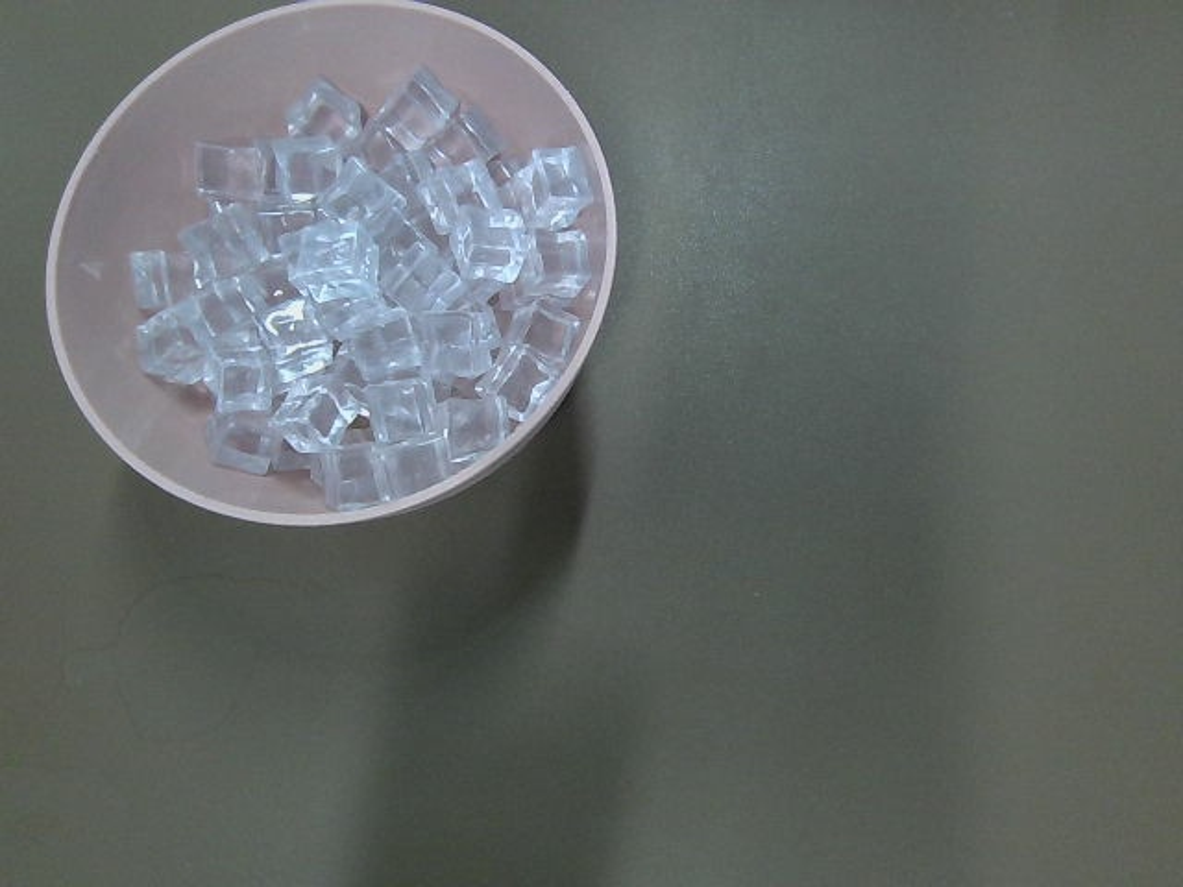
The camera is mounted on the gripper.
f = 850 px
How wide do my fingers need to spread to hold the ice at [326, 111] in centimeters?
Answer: About 2.7 cm.
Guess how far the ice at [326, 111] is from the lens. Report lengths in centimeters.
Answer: About 35.1 cm.
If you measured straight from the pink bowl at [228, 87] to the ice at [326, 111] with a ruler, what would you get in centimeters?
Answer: About 3.7 cm.
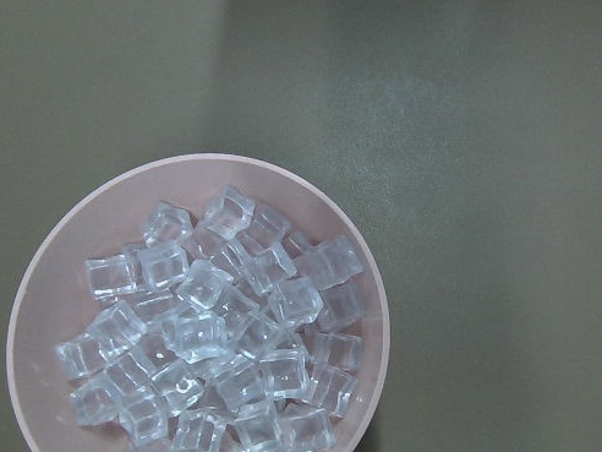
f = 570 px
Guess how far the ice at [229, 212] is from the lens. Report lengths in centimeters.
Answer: About 34.3 cm.
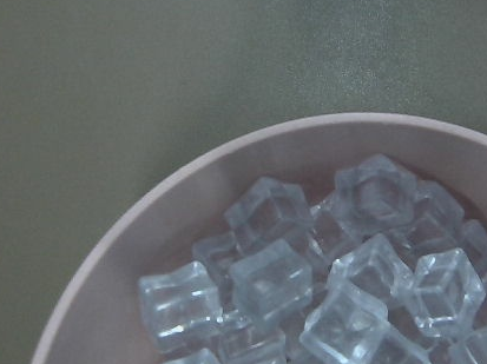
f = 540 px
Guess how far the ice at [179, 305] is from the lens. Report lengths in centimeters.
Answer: About 19.6 cm.
